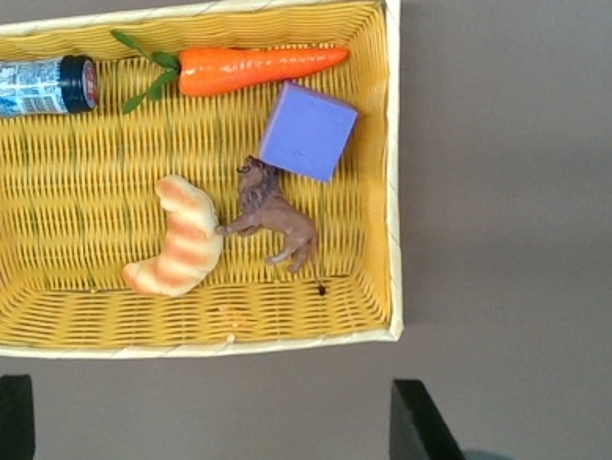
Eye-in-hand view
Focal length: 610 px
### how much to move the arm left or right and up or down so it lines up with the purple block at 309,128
For a straight-on approach to the purple block at 309,128, shift the end effector 5.3 cm to the right and 5.6 cm up.

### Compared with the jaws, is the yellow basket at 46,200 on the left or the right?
Compared with the jaws, the yellow basket at 46,200 is off to the left.

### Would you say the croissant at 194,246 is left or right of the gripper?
To center on the croissant at 194,246, the arm must translate left.

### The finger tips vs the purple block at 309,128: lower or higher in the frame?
The finger tips are lower in the frame.

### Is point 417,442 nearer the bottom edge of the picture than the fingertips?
Yes.

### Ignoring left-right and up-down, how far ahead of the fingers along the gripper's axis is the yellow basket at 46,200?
Moving straight along its axis, the tool tip reaches the level of the yellow basket at 46,200 after 40.3 cm.

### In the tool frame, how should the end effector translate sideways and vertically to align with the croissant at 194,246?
To center the croissant at 194,246 on the tool axis, the gripper moves 4.2 cm to the left and 4.9 cm down.

